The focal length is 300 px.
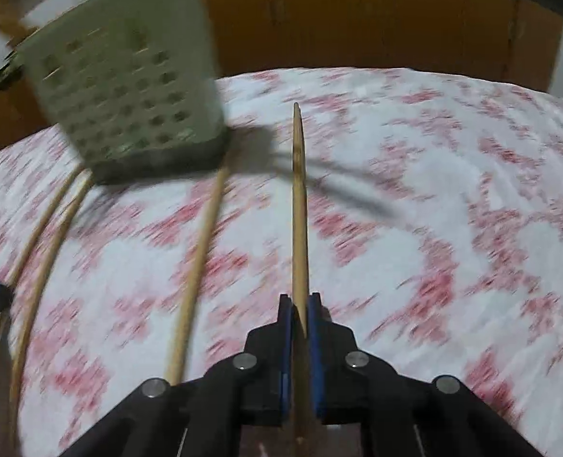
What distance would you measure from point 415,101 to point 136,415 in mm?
301

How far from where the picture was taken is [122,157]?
0.199 metres

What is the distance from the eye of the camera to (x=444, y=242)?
14.4 cm

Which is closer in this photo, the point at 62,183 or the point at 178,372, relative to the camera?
the point at 178,372

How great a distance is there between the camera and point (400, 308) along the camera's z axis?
0.413ft

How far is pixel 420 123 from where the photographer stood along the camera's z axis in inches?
8.68

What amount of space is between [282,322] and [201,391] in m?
0.038

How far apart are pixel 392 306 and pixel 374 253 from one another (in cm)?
3.1

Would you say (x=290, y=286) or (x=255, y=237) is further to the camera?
(x=255, y=237)

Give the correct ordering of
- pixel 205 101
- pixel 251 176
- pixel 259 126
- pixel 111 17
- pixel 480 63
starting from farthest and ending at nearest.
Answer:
pixel 480 63, pixel 259 126, pixel 251 176, pixel 205 101, pixel 111 17

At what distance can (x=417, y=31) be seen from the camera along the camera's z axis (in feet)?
3.354

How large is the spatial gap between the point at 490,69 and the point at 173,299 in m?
1.694

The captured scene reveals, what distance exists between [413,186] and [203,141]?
5.62 inches

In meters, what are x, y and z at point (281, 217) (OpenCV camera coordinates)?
(0.000, -0.006, 0.170)

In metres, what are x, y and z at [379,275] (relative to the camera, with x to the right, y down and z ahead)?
(0.048, 0.023, 0.138)

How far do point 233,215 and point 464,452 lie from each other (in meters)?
0.163

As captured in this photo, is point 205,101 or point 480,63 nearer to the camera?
point 205,101

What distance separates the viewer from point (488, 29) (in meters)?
0.906

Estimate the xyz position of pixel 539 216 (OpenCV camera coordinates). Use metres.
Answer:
(0.174, -0.009, 0.144)

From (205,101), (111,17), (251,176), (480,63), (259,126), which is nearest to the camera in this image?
(111,17)

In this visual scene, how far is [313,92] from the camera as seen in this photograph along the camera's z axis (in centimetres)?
26.5

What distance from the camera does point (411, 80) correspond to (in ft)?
0.900

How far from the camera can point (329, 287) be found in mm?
139
